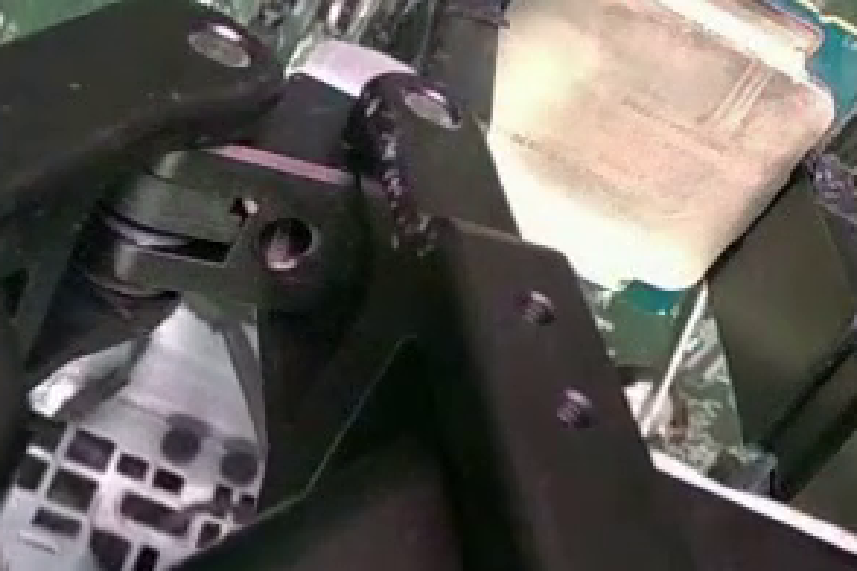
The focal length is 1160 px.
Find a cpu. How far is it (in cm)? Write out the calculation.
Position in the image: (668, 97)
Opposite edges: (500, 23), (779, 187)
Size in pixels = sqrt((779 - 500)^2 + (187 - 23)^2) = 324 px
Physical size ≈ 4.1 cm
Distance = focal length * physical size / size in pixels = 1160 * 4.1 / 324 = 14.7 cm
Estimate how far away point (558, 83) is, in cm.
14.1
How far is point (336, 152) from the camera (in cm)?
11.1
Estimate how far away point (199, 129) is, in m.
0.100
